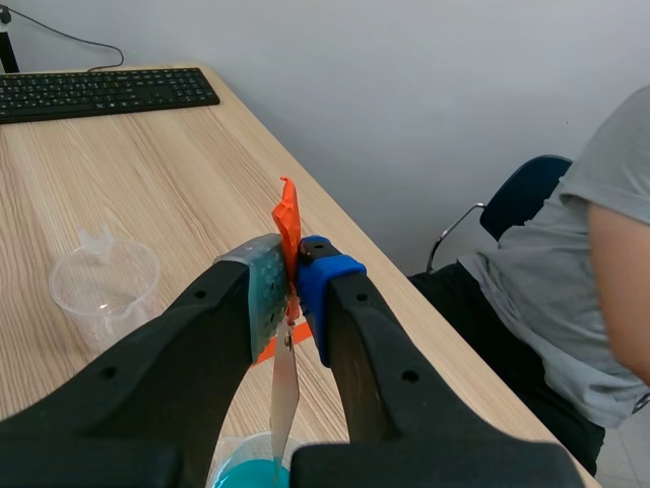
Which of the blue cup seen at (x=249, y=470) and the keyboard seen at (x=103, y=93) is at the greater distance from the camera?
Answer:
keyboard
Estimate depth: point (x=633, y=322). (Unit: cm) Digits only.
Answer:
53.0
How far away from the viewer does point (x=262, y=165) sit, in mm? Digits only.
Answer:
675
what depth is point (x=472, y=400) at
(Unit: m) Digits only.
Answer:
0.476
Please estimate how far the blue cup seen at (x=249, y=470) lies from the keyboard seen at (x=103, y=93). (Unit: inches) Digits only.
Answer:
25.5
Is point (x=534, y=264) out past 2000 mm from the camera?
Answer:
no
